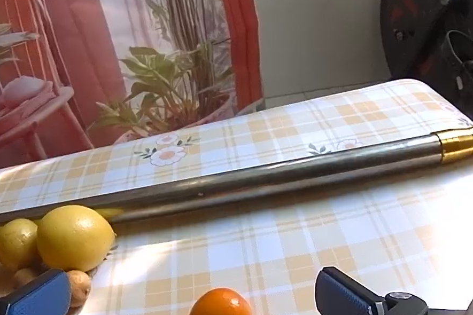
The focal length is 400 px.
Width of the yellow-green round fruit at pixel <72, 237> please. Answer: Around 6.0 cm across.
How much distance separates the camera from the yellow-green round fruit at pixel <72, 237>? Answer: Roughly 29.0 cm from the viewpoint.
